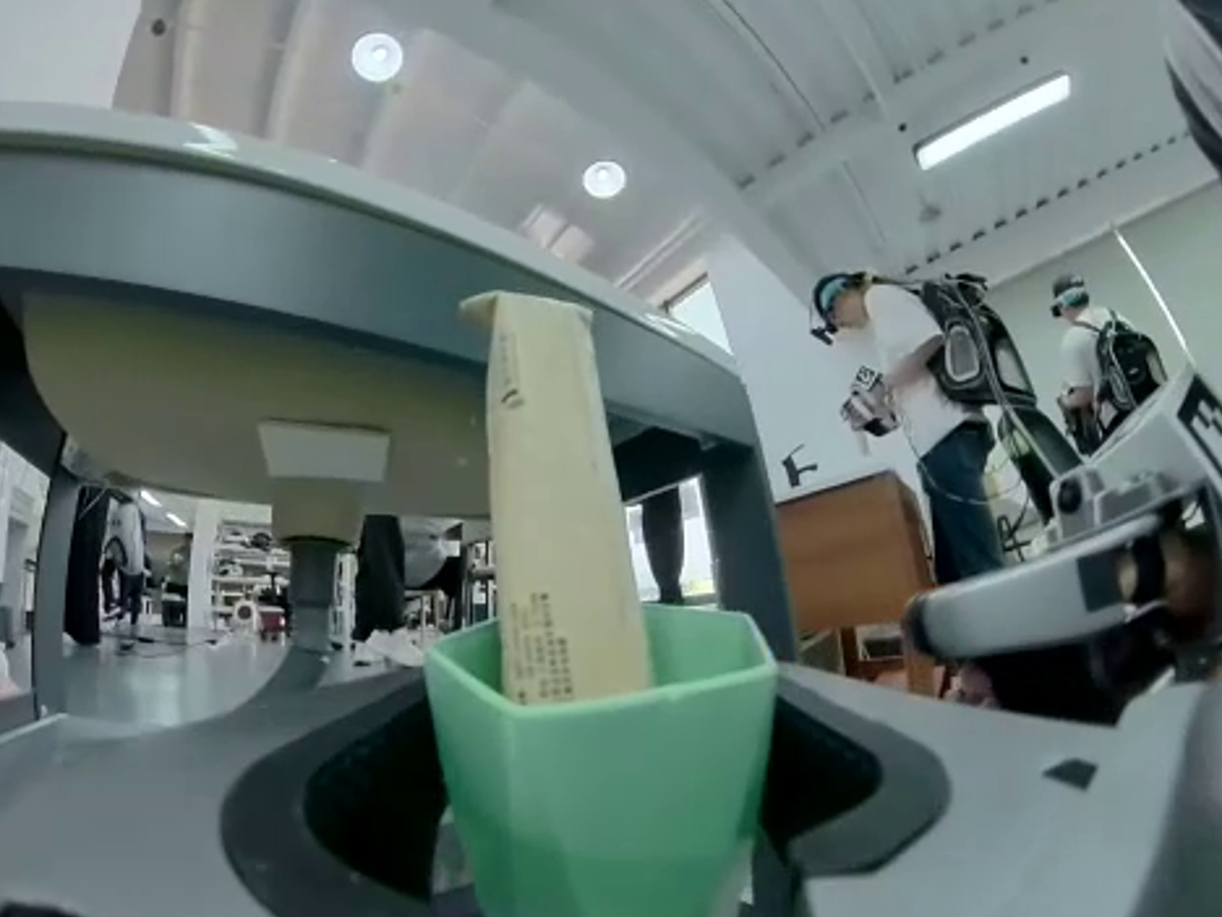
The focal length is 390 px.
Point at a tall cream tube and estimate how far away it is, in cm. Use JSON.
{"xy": [557, 521], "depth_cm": 10.3}
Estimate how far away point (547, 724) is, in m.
0.065
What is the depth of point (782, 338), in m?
3.843
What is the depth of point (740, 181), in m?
2.068
